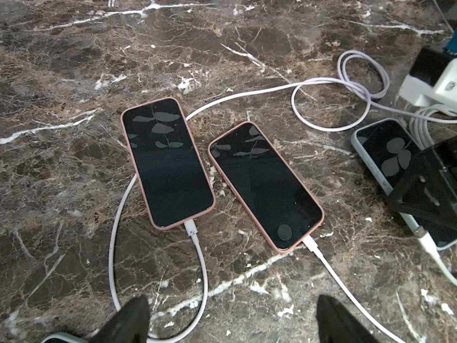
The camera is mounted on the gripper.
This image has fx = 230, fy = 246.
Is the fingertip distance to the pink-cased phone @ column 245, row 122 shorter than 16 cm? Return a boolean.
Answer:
false
